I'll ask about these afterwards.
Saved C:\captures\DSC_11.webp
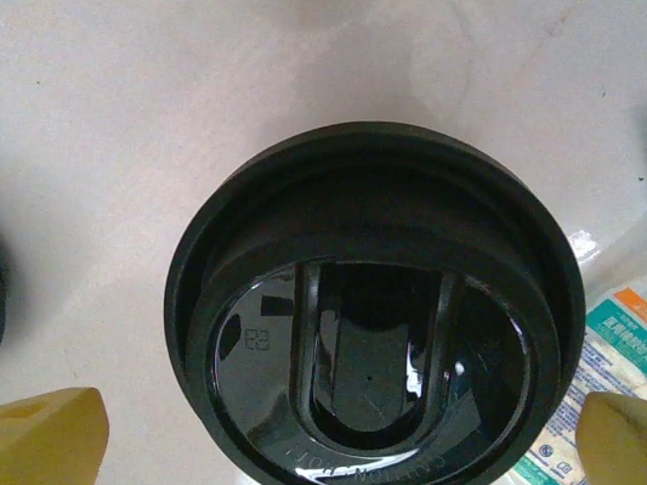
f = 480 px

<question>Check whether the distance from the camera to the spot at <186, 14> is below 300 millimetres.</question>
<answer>Yes</answer>
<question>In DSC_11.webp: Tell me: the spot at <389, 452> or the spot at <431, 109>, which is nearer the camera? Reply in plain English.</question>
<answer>Should be the spot at <389, 452>.</answer>
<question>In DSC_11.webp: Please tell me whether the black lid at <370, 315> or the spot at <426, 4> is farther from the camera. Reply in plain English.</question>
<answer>My answer is the spot at <426, 4>.</answer>
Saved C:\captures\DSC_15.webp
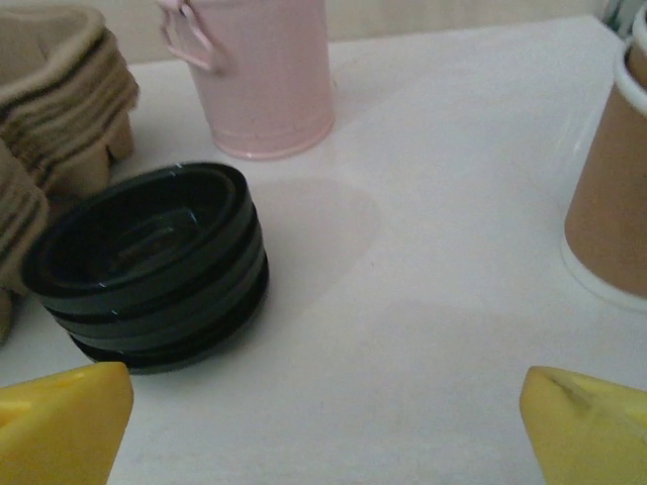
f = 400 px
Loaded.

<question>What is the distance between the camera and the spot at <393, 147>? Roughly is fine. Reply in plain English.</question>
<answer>260 millimetres or so.</answer>
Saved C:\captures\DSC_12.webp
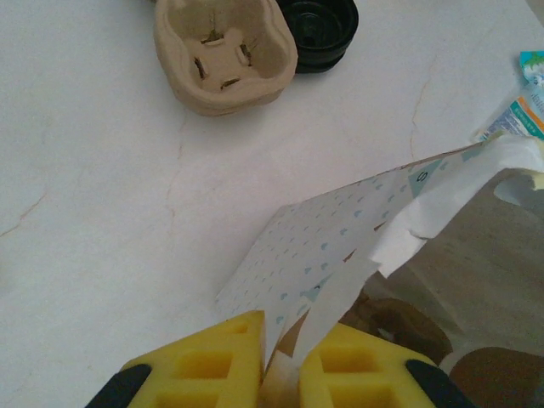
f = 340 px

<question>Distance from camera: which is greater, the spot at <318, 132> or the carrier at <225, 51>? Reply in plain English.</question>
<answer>Probably the spot at <318, 132>.</answer>
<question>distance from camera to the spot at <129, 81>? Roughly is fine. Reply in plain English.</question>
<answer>I'd estimate 315 millimetres.</answer>
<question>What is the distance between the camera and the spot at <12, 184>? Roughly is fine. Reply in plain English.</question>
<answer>280 millimetres from the camera.</answer>
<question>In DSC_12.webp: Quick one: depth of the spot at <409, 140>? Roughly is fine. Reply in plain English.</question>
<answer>381 millimetres, roughly.</answer>
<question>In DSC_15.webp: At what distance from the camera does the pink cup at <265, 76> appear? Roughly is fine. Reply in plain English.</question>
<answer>The pink cup at <265, 76> sits about 221 millimetres away.</answer>
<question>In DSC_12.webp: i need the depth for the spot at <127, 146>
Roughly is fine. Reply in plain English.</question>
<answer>Roughly 307 millimetres.</answer>
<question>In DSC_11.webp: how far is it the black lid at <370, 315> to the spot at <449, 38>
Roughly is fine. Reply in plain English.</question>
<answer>Looks like 120 millimetres.</answer>
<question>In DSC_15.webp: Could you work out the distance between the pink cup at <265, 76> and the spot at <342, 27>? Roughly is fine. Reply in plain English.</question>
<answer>Approximately 223 millimetres.</answer>
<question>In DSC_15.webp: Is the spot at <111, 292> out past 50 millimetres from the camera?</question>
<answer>Yes</answer>
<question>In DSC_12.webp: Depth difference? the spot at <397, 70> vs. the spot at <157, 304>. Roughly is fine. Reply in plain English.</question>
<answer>The spot at <397, 70> is 96 millimetres farther back.</answer>
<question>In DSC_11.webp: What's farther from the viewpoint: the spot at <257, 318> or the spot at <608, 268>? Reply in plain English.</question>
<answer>The spot at <608, 268> is further.</answer>
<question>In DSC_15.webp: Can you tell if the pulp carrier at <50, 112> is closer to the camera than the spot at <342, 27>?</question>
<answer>Yes</answer>
